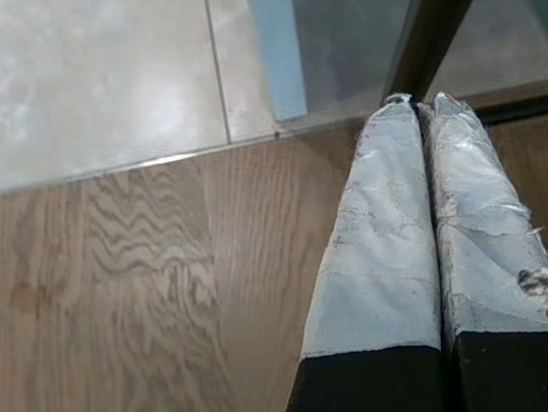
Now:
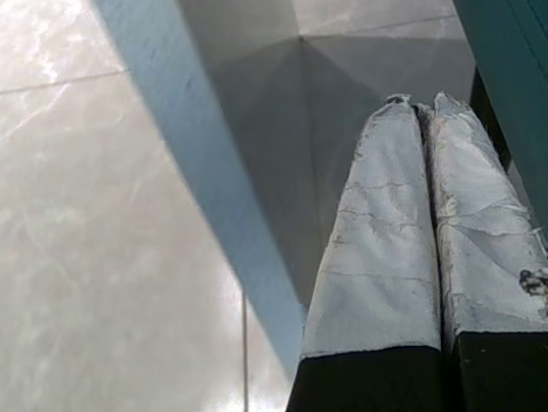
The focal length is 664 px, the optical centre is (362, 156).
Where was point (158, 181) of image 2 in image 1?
out of view
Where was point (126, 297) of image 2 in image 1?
[94, 46]
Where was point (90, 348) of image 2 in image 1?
[66, 92]
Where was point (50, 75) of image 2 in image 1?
out of view
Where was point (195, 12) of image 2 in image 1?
out of view
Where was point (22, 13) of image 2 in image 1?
out of view
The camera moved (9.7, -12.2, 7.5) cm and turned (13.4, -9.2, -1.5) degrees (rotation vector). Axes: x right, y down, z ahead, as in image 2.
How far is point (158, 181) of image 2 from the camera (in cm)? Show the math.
In image 1: out of view, so can't triangulate
Depth by eye ≈ 97.6 cm
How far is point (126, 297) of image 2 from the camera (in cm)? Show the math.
In image 1: (94, 46)
Lens distortion: small
With the camera's turn undone = (94, 46) rotated by (-13.4, 9.2, 1.5) degrees = (215, 199)
Shift in y = 199 − 297 = -98 px
Pixels from centre = 199 − 156 = 43 px
Depth = (focal length × move down − pixels from centre × move ahead) / shift = (664 × (-12.2) − 43 × 7.5) / (-98) = (-8100.8 − 322.5) / (-98) = -8423.3 / (-98) = 86.0 cm
